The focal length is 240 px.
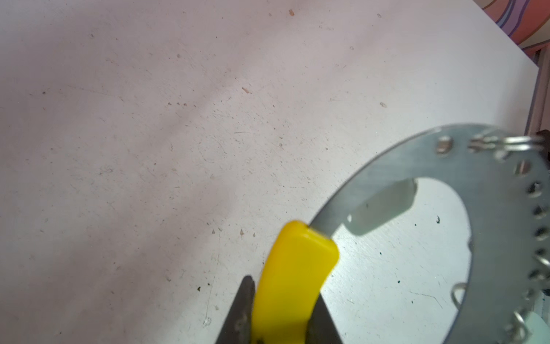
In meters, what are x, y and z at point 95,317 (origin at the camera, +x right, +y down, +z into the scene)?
(-0.104, 0.078, 0.149)

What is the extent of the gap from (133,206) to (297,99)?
0.158m

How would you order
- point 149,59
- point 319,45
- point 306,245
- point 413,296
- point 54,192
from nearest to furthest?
point 306,245
point 54,192
point 149,59
point 413,296
point 319,45

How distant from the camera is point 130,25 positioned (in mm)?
195

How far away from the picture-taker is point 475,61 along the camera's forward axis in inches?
13.33

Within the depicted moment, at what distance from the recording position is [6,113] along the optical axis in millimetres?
157

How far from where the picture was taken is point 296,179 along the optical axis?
0.209 m

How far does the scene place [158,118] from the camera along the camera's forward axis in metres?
0.185

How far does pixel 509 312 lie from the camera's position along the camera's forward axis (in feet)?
0.283

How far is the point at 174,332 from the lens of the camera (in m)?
0.159

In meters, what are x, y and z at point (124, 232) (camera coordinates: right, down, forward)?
(-0.097, 0.036, 0.162)

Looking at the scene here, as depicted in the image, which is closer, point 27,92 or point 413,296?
point 27,92

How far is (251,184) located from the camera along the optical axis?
19.6 centimetres

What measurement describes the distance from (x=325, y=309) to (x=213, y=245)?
11.9 centimetres

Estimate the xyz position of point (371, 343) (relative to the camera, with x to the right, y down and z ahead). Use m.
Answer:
(0.073, 0.121, 0.196)

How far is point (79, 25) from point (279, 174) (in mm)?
190

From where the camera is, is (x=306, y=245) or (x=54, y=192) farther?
(x=54, y=192)

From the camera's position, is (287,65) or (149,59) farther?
(287,65)

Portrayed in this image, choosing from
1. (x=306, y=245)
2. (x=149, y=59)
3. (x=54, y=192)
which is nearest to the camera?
(x=306, y=245)

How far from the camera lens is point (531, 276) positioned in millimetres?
77

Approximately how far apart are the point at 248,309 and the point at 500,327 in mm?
90

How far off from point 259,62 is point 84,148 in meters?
0.153

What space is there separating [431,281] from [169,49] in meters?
0.299
